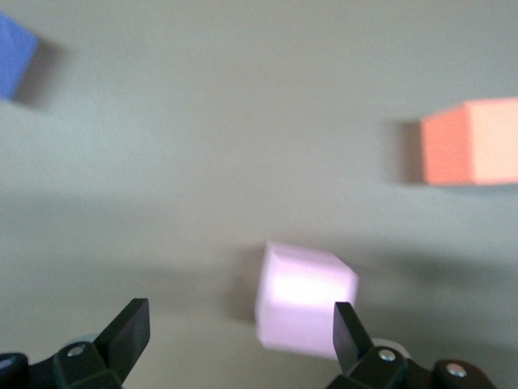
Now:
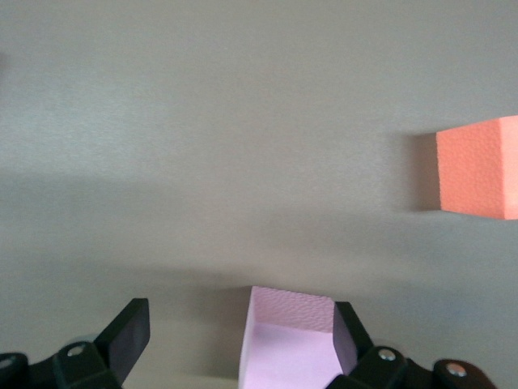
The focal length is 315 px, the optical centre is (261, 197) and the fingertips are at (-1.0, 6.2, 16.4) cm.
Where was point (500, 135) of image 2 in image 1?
[469, 117]
